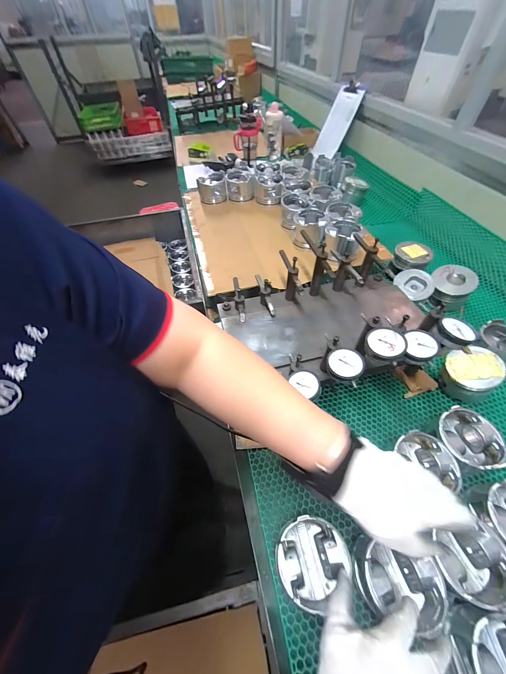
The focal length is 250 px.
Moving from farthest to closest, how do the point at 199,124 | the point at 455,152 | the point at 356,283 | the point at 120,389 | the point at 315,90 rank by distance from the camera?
the point at 199,124, the point at 315,90, the point at 455,152, the point at 356,283, the point at 120,389

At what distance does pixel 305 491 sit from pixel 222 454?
945 mm

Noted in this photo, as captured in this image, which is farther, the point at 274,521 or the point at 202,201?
the point at 202,201

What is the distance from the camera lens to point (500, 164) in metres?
0.754

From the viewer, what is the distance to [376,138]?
3.930 ft

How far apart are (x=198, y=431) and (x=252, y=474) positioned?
940mm

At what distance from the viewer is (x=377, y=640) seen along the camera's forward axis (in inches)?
10.37

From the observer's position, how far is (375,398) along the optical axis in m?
0.572

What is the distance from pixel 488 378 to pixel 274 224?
2.320 feet

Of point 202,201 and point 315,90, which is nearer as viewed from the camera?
point 202,201

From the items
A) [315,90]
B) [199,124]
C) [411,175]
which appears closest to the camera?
[411,175]

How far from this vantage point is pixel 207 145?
56.67 inches

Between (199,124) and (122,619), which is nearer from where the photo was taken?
(122,619)

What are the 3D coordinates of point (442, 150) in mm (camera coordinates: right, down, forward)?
(693, -681, 911)

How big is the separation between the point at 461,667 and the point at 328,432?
373 millimetres

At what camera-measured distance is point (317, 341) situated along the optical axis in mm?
511

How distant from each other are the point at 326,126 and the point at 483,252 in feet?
3.972

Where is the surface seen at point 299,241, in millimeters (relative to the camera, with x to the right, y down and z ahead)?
(144, -294, 769)

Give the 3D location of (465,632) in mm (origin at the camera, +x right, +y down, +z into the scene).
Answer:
(280, 389, 329)

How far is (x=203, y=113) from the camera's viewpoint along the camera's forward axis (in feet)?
6.747

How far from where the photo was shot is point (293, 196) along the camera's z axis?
0.846 metres

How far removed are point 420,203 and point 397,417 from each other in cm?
94.2

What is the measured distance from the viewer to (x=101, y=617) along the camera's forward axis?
0.211 meters
